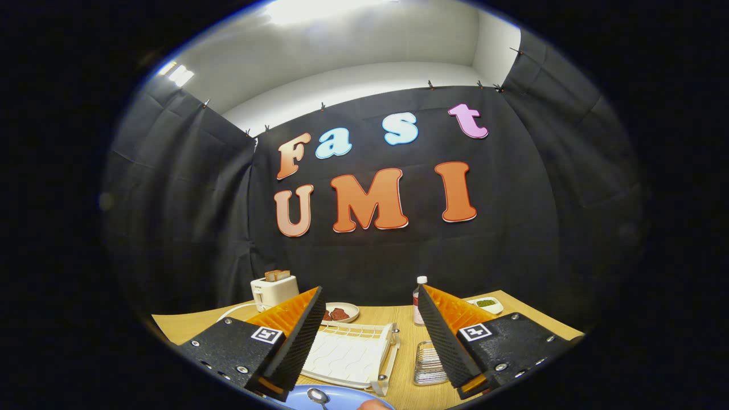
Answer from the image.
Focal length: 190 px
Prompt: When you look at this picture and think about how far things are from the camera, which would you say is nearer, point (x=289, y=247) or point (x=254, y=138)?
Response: point (x=289, y=247)

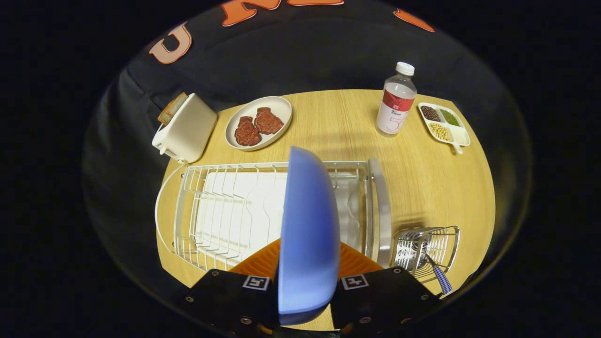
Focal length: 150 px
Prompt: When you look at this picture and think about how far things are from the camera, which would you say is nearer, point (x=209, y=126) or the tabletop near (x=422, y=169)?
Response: the tabletop near (x=422, y=169)

